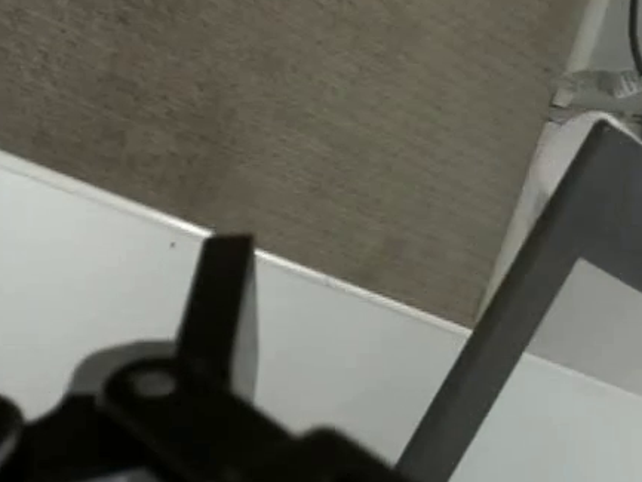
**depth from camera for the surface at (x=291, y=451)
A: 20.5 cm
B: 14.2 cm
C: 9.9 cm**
C

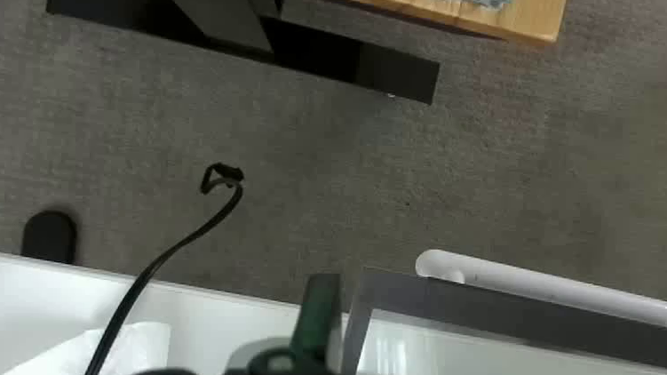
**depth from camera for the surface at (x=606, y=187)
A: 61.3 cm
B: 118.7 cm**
B

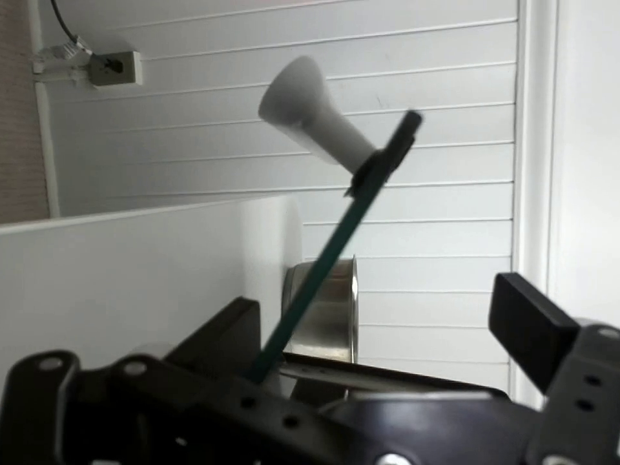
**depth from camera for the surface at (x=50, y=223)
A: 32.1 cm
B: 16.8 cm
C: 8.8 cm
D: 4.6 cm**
B

